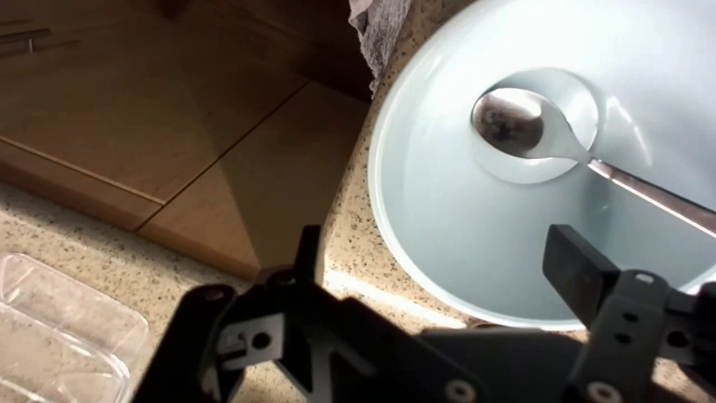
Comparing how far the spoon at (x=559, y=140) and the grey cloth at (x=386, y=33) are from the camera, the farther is the grey cloth.
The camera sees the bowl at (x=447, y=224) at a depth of 29.2 centimetres.
